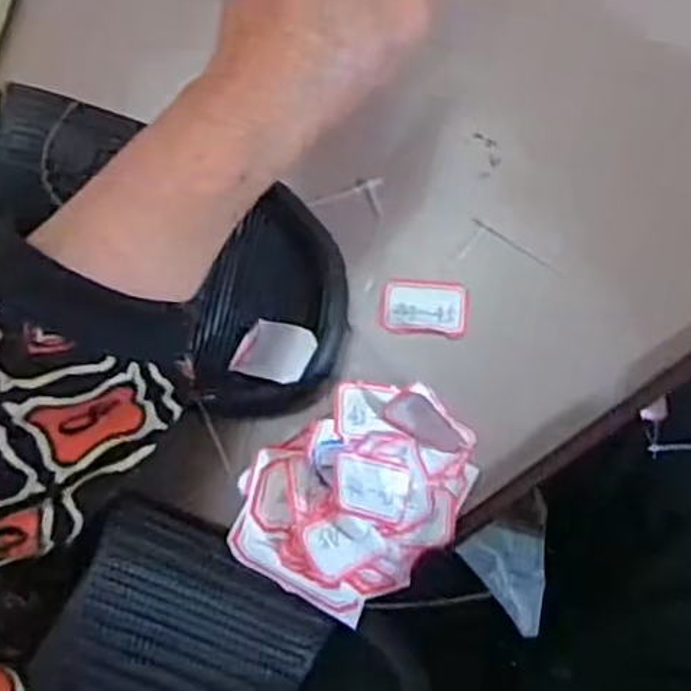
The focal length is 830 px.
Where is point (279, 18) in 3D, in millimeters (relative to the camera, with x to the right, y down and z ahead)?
(-21, -111, 280)

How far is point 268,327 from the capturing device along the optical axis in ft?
1.16

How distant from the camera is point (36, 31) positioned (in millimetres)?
410

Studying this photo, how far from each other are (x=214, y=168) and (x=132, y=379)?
74 mm

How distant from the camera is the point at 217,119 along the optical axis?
27.9cm

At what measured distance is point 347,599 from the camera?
0.32 meters

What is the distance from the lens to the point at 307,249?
1.178 ft

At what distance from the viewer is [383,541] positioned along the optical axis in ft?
1.06

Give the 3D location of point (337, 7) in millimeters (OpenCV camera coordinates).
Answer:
(-2, -116, 282)

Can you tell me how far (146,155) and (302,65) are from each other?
0.198ft

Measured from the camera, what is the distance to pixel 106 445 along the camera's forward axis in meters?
0.30

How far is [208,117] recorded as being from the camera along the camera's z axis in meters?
0.28

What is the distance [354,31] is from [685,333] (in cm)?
19.7

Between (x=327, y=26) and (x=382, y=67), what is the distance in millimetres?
24

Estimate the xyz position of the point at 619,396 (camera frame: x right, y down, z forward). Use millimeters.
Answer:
(122, 22, 360)

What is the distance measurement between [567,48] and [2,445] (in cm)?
35.2

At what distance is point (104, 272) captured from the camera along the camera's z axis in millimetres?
276
